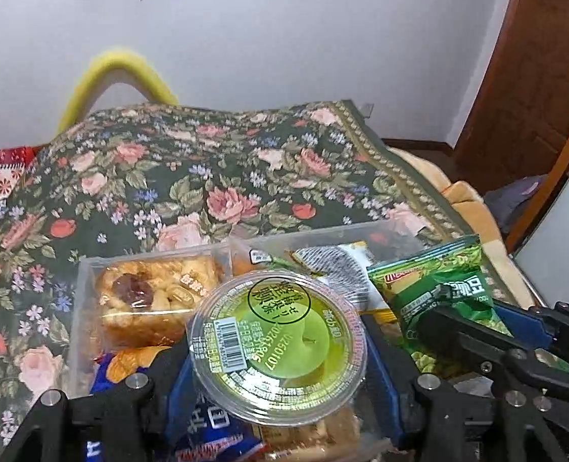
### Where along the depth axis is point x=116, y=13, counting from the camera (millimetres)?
830

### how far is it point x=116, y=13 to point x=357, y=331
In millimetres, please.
1304

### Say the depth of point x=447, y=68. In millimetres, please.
1561

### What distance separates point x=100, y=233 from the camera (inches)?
10.4

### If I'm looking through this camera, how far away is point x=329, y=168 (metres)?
0.442

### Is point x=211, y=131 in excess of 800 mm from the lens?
no

